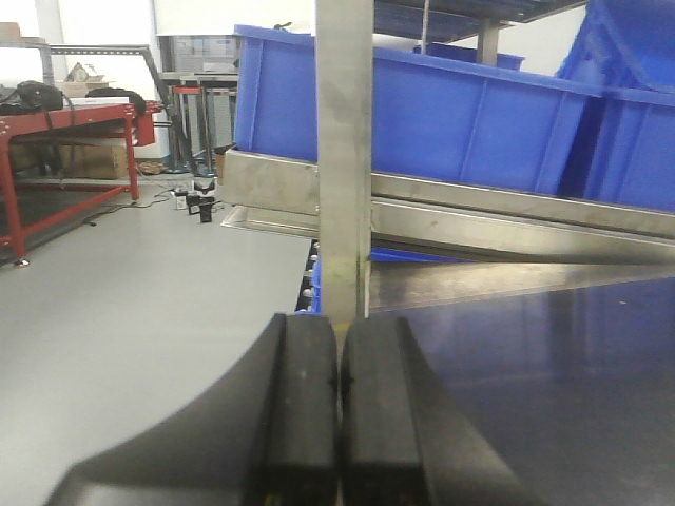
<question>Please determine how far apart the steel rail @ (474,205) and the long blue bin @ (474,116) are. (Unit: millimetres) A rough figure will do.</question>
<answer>116 mm</answer>
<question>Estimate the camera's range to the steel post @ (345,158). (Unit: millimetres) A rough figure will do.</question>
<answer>608 mm</answer>
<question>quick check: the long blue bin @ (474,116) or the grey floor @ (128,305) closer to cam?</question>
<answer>the long blue bin</answer>
